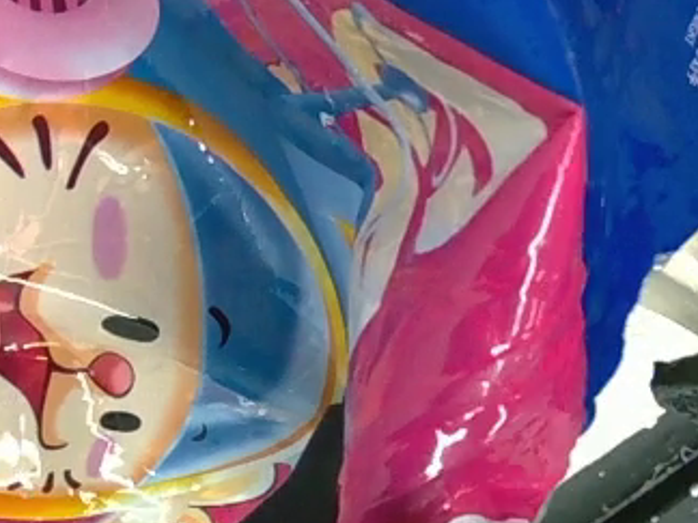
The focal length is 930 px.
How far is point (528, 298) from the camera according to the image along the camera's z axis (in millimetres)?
89

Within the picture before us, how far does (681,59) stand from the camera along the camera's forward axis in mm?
136

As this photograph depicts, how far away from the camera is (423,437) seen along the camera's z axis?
83 mm

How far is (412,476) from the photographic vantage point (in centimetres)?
8.2

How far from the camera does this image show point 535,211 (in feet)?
0.303

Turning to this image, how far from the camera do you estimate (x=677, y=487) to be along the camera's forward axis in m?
0.393

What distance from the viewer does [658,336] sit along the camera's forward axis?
372mm
